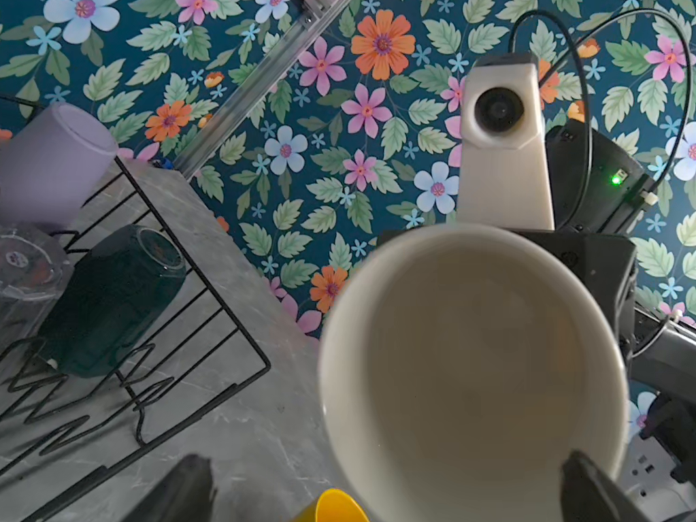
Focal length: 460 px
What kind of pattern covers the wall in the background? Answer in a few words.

Colourful flowers and leaves

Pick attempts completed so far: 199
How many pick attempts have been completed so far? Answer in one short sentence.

199 pick attempts have been completed so far.

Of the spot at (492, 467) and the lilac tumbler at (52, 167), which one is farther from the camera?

the lilac tumbler at (52, 167)

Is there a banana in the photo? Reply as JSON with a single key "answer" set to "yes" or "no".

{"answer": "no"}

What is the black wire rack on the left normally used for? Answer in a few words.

Drying washed dishes

